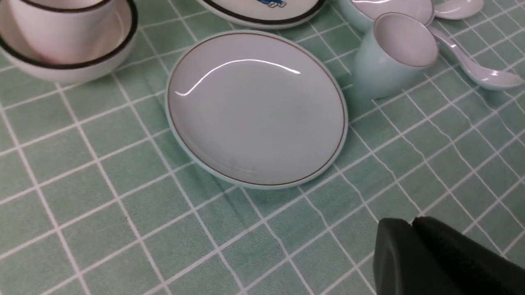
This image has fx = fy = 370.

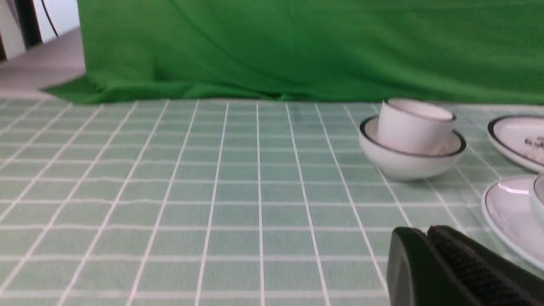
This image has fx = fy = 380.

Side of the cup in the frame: right.
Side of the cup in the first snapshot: right.
